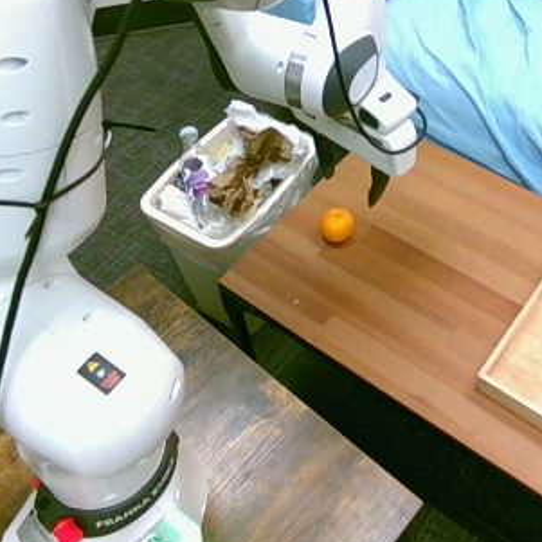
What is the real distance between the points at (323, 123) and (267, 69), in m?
0.216
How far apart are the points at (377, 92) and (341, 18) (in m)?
0.136
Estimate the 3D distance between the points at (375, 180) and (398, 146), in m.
0.106
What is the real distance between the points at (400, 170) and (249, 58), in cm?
25.7
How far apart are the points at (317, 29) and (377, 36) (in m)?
0.084
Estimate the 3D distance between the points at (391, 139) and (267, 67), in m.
0.195
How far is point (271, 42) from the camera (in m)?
0.801
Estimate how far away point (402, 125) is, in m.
0.925
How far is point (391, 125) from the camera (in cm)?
89.7
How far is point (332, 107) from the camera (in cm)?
79.5
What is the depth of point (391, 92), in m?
0.920
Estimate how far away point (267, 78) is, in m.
0.803
